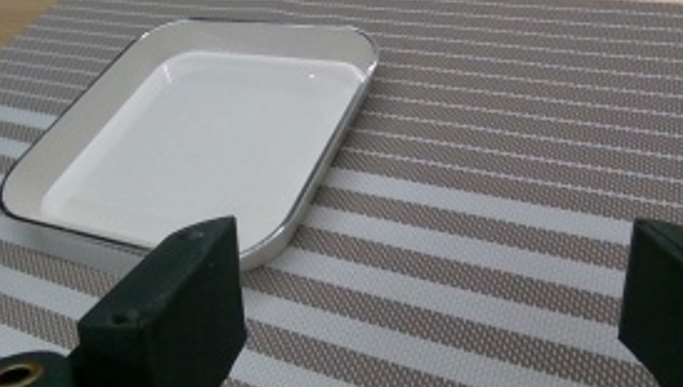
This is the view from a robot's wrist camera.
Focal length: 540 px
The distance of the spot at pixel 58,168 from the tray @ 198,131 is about 71 mm.
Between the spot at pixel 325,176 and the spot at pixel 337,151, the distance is 16 mm.
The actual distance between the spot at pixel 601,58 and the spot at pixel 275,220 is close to 176 mm.
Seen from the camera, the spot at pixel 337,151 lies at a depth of 257 mm.
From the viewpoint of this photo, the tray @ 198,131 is 289 mm away.
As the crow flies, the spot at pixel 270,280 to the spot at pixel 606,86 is 176 mm.
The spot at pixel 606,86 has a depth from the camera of 245 mm.
